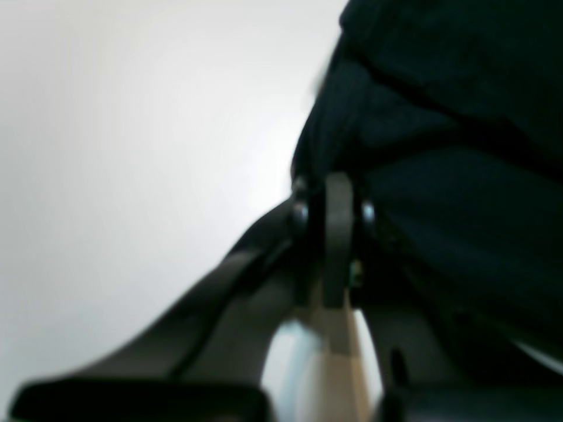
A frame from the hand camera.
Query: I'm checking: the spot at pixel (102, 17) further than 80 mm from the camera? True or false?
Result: true
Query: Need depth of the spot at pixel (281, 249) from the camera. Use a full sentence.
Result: The distance between the lens and the spot at pixel (281, 249) is 87 mm.
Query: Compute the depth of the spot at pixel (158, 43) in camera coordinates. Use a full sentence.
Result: The scene depth at the spot at pixel (158, 43) is 155 mm.
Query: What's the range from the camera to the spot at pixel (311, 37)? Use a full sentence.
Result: In camera coordinates, the spot at pixel (311, 37) has a depth of 163 mm.
